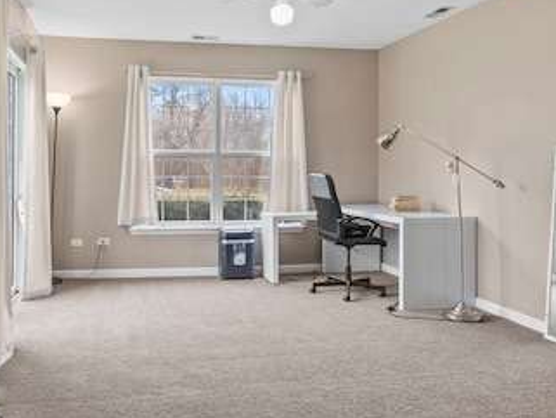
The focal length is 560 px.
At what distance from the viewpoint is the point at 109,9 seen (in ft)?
14.8

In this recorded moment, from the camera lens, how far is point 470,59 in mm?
4910

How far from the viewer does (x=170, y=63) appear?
5.75 meters

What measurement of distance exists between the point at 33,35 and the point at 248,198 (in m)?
2.78

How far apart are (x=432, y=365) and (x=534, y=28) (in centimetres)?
248

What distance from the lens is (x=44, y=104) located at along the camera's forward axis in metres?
4.71

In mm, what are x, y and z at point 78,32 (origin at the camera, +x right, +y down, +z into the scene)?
(-1974, -1749, 5221)

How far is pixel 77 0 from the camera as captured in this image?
13.9 feet

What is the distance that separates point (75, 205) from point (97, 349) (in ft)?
8.10

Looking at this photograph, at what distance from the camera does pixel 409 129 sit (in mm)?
5889

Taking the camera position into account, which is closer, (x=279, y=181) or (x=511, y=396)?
(x=511, y=396)

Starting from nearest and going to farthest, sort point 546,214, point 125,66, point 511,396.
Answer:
point 511,396 → point 546,214 → point 125,66

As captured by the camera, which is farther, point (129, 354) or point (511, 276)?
point (511, 276)

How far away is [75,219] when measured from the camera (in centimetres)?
553

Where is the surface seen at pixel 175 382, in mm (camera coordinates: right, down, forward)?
(-556, 921, 2964)

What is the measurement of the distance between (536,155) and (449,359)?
5.49 feet

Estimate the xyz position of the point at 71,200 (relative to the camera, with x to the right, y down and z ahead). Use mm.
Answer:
(-2132, -89, 5505)

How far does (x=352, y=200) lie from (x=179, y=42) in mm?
2622

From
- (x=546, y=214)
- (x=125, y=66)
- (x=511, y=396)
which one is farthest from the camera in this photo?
(x=125, y=66)

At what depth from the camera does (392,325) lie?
14.0ft

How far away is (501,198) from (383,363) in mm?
1913

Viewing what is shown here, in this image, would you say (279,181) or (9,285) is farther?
(279,181)

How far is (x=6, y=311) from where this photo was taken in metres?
3.15
